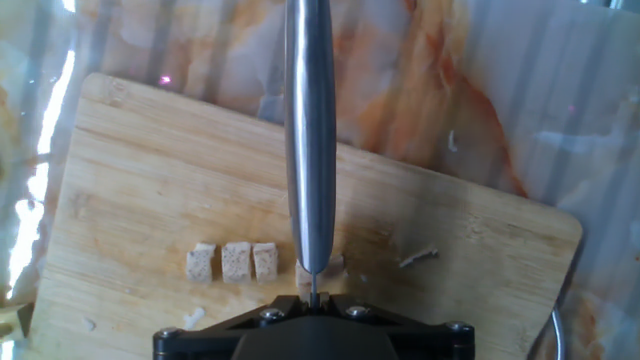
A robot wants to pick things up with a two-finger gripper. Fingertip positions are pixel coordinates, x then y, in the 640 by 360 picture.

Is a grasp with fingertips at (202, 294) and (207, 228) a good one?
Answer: Yes

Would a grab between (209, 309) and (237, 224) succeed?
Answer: No

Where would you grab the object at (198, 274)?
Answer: [[192, 310], [213, 210]]

